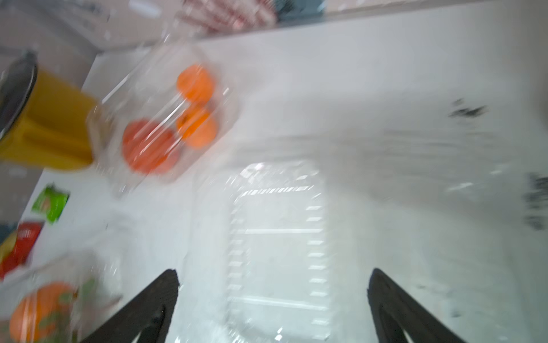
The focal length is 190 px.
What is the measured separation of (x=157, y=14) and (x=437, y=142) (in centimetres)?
55.0

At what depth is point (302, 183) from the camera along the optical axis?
0.24 m

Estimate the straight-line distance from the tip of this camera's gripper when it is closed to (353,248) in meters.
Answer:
0.14

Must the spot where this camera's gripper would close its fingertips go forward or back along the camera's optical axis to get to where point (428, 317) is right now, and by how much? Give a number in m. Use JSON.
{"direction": "back", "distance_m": 0.030}

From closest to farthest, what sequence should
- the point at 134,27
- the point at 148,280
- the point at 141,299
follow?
the point at 141,299, the point at 148,280, the point at 134,27

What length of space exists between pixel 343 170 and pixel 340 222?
0.06m

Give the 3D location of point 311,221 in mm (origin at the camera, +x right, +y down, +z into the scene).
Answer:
(47, 58, 229)

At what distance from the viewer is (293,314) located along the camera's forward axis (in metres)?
0.21

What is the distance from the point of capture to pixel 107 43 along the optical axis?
0.52 meters

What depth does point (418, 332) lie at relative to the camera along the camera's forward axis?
63 mm

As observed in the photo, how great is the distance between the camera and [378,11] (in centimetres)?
29.1

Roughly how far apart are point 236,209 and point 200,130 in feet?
0.39

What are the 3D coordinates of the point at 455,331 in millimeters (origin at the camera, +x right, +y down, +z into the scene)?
(158, 131, 166)

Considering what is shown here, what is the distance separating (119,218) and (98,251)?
62mm

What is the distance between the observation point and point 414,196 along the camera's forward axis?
0.663 ft

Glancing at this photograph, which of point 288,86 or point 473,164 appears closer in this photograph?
point 473,164

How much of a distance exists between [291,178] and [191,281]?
0.18 meters

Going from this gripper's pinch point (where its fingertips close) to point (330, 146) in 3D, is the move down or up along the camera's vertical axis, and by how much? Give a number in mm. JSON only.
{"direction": "up", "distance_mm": 77}

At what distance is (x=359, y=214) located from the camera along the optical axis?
0.21m

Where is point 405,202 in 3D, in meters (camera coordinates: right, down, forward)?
(0.141, 0.033, 0.203)

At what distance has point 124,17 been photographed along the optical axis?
438 mm

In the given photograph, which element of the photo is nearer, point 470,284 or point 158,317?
point 158,317

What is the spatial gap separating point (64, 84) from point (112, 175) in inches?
6.46

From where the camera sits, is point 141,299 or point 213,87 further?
point 213,87

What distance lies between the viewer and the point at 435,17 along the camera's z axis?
247mm

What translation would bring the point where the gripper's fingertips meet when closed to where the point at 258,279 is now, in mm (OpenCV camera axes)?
(-18, 72, 136)

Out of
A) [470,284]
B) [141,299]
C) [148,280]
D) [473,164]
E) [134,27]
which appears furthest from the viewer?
[134,27]
